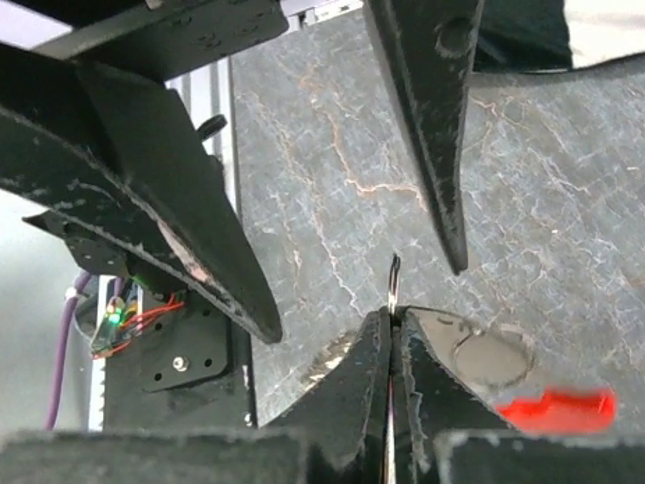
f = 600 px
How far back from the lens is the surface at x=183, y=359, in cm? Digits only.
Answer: 44.4
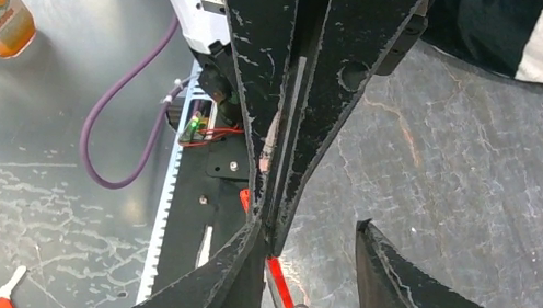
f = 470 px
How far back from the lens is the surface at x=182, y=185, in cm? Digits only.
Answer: 56.6
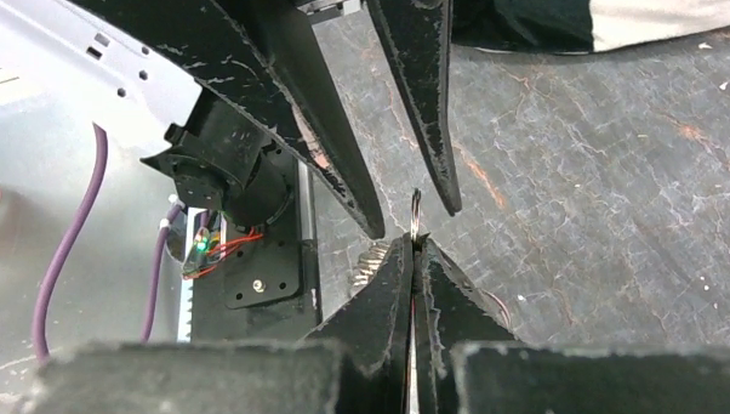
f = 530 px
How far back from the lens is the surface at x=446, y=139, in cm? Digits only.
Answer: 14.6
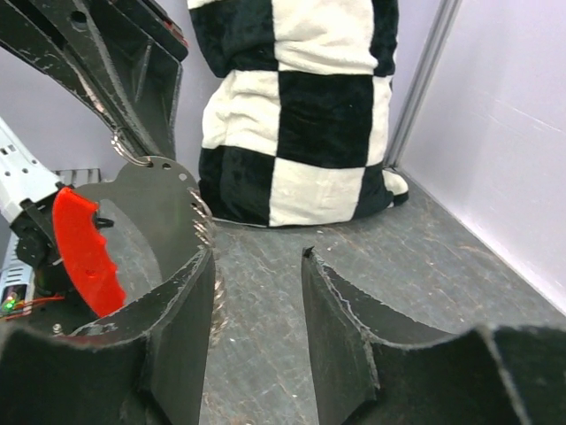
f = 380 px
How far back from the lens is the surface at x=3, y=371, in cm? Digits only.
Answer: 3.1
